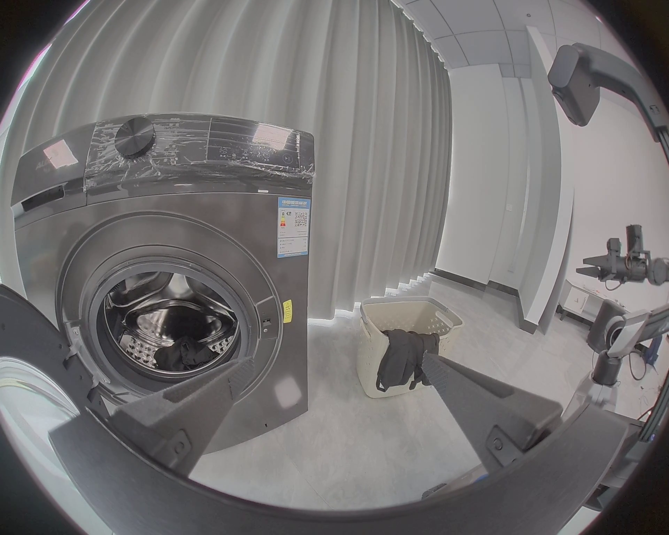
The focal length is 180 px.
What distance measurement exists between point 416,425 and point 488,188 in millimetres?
2410

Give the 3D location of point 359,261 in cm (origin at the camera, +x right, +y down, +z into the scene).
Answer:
(15.9, -3.6, 112.2)

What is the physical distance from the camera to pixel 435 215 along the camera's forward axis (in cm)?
181.7

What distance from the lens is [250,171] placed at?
24.1 centimetres

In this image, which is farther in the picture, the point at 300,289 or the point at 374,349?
the point at 374,349

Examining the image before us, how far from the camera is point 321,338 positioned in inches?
38.82

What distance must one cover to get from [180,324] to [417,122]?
6.375ft

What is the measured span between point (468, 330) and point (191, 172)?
1.580m

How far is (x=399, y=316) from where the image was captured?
2.599ft

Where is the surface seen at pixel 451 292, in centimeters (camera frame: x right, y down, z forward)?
(127.9, 27.8, 174.1)

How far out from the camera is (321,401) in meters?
0.608

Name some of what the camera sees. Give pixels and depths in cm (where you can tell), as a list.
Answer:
- dark garment (182, 352): 40.7 cm
- open machine door (30, 358)

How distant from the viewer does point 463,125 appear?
1.581 metres

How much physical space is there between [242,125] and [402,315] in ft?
2.832

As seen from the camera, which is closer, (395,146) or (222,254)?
(222,254)

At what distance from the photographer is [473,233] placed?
1845 millimetres

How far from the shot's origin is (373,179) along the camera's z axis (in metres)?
1.057

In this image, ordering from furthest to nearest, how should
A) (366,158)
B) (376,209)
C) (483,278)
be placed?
(483,278)
(376,209)
(366,158)
